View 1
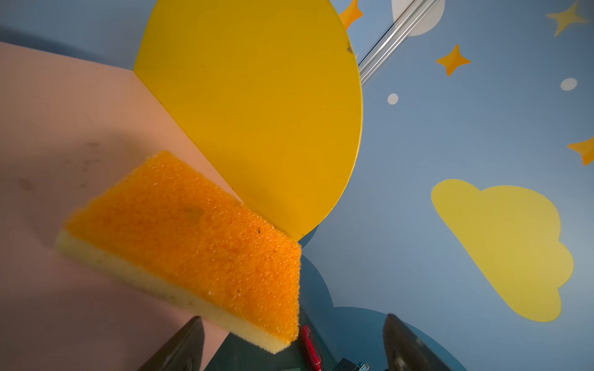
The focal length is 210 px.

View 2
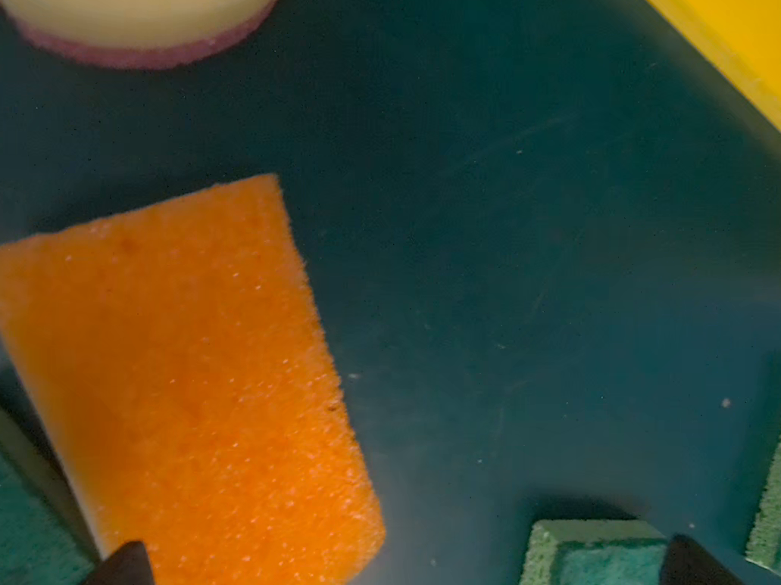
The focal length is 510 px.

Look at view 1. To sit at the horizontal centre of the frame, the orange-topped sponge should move right.
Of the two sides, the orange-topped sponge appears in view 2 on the left.
